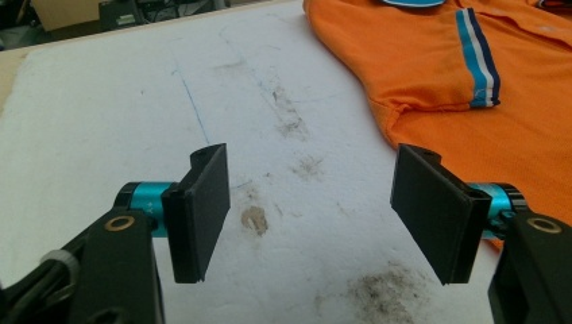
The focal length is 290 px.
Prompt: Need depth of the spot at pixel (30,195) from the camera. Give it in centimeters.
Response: 15.8 cm

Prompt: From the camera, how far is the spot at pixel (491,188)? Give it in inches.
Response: 3.2 in

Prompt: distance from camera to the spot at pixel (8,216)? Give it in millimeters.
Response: 148 mm

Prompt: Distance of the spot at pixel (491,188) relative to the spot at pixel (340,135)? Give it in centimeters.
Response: 10.8 cm

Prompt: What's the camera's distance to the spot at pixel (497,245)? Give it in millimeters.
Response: 114 mm

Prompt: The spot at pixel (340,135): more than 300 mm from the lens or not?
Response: No

